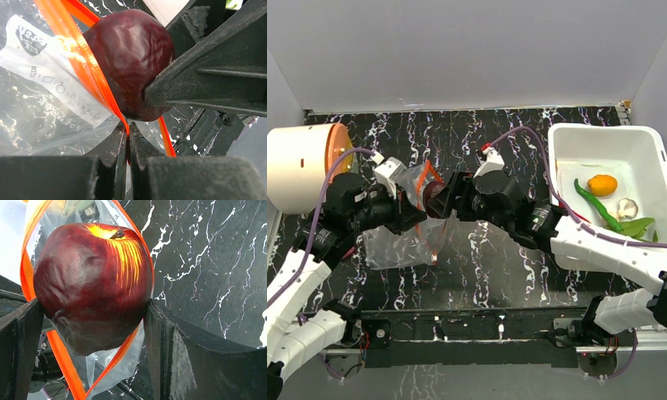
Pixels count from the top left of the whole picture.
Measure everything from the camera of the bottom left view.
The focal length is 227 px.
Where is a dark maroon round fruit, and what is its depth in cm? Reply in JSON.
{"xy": [93, 284], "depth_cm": 11.1}
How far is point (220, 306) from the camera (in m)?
0.309
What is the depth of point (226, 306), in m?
0.304
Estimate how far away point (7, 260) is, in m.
0.656
